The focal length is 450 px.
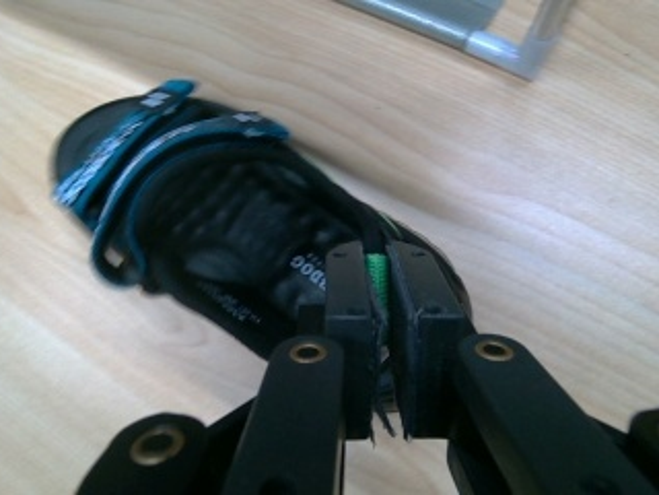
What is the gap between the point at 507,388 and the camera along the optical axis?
0.204 feet

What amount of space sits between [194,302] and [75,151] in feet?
0.238

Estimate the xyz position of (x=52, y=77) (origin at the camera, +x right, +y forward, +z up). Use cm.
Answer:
(-15.2, 24.7, 9.3)

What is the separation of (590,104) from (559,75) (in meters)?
0.020

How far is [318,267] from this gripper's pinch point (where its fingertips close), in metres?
0.062

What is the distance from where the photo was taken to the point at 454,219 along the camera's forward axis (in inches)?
7.84

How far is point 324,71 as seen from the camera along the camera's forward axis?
22.6cm

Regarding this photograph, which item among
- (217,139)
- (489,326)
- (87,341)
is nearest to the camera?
(217,139)

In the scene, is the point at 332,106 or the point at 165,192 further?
the point at 332,106

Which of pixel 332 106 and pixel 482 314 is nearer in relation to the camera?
pixel 482 314

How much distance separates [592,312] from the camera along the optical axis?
18.2 cm

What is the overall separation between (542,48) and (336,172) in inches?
4.23

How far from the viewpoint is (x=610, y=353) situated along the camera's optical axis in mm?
177

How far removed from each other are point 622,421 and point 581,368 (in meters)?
0.024

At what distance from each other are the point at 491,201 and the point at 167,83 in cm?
14.3

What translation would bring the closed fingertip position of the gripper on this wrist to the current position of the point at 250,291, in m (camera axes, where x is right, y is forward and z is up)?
(-0.042, 0.062, -0.009)

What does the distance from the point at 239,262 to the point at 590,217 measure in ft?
0.494

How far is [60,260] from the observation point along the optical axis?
0.220m

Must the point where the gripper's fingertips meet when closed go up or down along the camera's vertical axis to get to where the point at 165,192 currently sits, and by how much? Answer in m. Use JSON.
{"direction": "up", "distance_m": 0.031}

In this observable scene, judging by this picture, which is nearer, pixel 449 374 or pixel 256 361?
pixel 449 374

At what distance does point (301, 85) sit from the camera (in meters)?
0.226

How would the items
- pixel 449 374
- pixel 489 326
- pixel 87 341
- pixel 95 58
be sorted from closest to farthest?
pixel 449 374, pixel 489 326, pixel 87 341, pixel 95 58

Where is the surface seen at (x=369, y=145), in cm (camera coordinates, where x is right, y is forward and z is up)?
(1.9, 21.3, 4.9)

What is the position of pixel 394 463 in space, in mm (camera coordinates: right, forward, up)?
(26, 178, -87)

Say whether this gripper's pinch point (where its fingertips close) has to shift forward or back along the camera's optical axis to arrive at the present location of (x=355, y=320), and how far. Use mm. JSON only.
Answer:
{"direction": "back", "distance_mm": 35}

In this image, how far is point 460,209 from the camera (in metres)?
0.200

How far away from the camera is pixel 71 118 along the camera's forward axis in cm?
23.9
